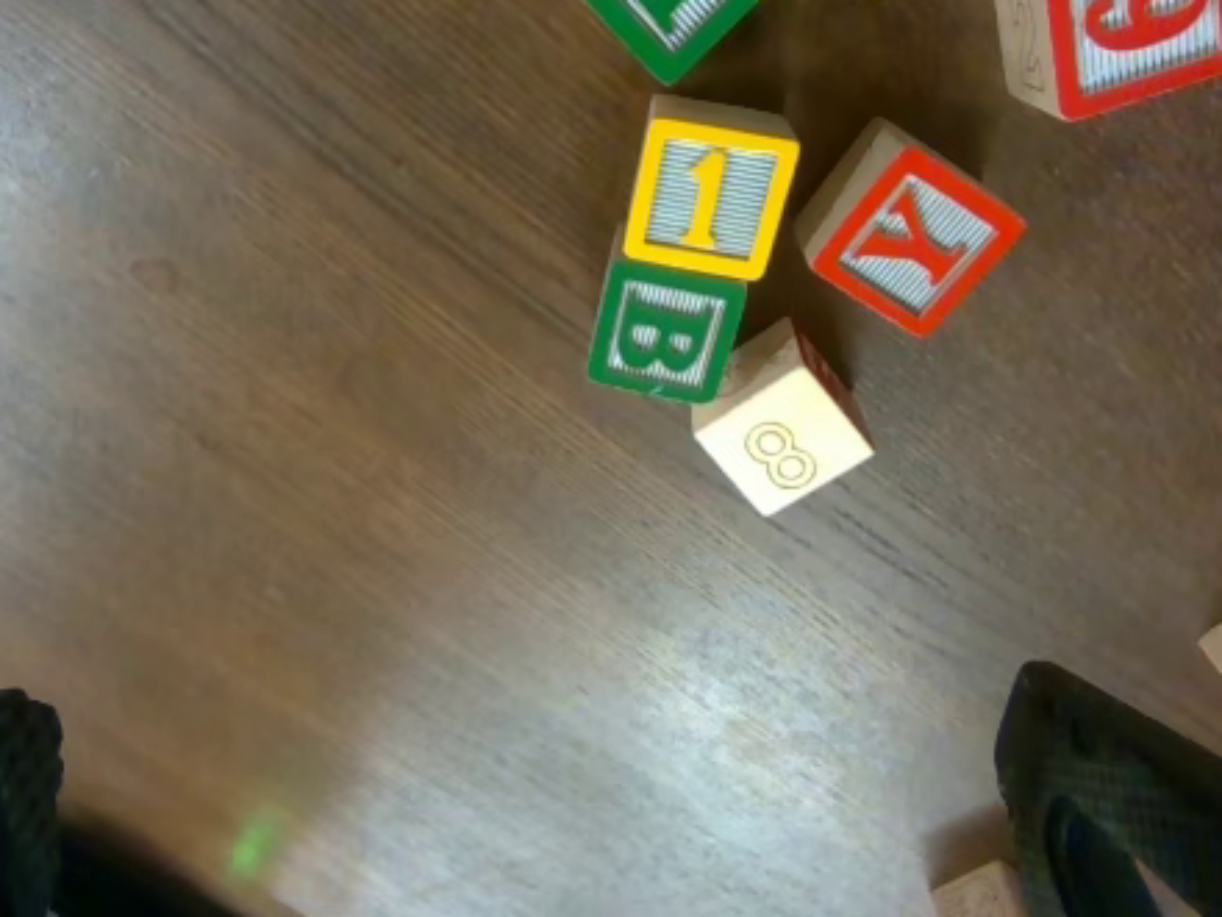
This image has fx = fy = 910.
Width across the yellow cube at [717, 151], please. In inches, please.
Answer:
1.2 inches.
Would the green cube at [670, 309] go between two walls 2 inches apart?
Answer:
Yes.
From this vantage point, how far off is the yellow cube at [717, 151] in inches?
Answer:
7.1 inches.
